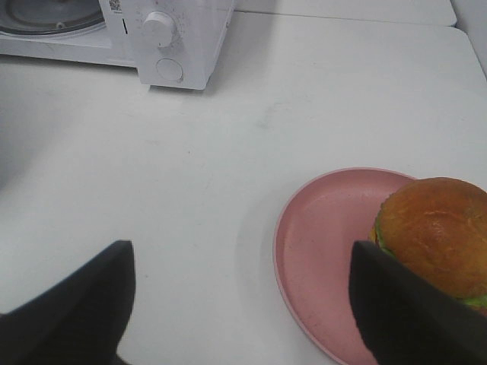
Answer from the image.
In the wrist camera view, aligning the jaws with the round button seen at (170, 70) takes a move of 9 centimetres left and 1 centimetre up.
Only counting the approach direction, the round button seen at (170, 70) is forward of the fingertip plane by 42 centimetres.
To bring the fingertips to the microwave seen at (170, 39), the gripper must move 8 centimetres left, 5 centimetres up and 38 centimetres forward.
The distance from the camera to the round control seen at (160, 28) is 44 centimetres.
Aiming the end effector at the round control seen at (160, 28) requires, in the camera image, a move up.
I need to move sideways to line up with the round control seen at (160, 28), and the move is 9 centimetres left.
